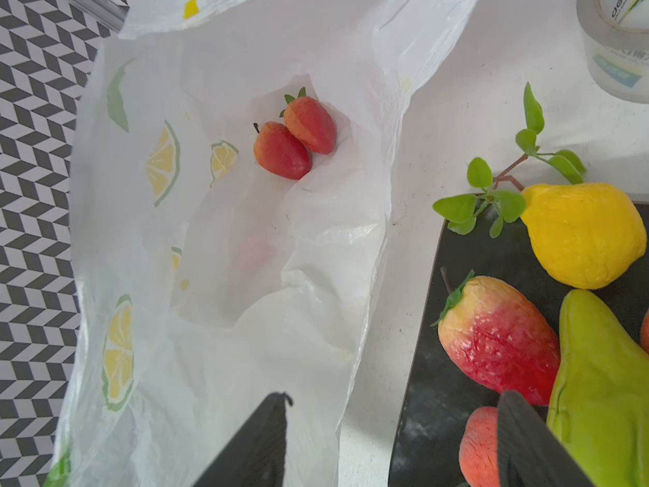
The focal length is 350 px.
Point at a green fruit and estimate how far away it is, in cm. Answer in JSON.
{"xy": [640, 432], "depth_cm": 13.1}
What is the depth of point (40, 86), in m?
0.58
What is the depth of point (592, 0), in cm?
21.7
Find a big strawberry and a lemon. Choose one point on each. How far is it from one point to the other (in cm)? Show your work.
Big strawberry: pixel (495, 333), depth: about 18.6 cm
Lemon: pixel (584, 224), depth: about 16.9 cm
Difference across the image: about 6.6 cm
Depth difference = 18.6 - 16.9 = 1.7 cm
Straight-line distance = sqrt(difference across the image^2 + depth difference^2) = sqrt(6.6^2 + 1.7^2) = 6.8 cm
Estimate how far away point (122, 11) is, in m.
0.64
